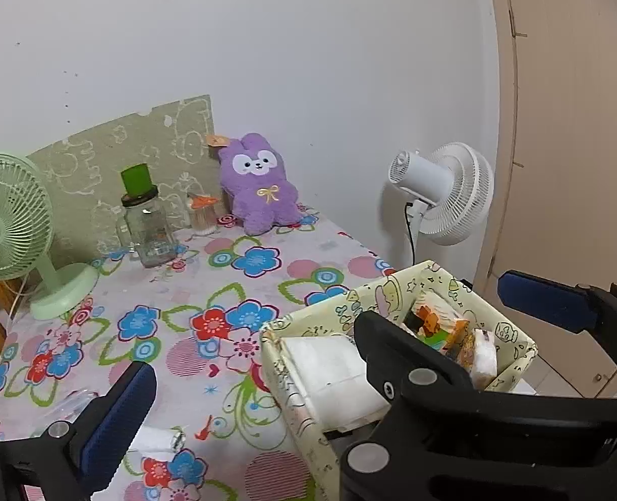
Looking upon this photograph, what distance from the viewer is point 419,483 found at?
38mm

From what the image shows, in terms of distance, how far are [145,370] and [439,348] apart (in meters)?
0.260

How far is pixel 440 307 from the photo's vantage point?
0.912 feet

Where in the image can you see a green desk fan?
(6,226)

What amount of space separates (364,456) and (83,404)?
362 mm

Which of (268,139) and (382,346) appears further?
(268,139)

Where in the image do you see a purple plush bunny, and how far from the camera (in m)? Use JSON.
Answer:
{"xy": [261, 191], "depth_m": 0.587}

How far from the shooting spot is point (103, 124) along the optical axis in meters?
0.492

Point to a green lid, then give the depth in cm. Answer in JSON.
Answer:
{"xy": [136, 180], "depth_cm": 46.7}

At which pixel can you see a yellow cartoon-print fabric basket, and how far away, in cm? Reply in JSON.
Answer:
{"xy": [506, 327], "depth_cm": 22.7}

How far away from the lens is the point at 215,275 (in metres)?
0.494

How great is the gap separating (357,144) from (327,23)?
13.32 inches

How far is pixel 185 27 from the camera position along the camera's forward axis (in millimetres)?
482

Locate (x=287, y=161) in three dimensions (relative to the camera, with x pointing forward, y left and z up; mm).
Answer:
(731, 49, 217)

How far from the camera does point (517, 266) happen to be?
109.7 centimetres

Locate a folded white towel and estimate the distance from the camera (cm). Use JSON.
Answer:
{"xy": [329, 368], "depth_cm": 22.9}

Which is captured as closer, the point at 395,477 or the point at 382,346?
the point at 395,477

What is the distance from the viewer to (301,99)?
0.676 m

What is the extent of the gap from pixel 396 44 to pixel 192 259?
0.779 meters

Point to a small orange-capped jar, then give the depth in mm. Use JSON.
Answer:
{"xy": [203, 214], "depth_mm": 600}

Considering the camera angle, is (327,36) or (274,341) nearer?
(274,341)

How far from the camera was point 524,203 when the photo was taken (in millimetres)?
987

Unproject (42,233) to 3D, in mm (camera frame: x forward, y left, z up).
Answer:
(353, 411, 38)
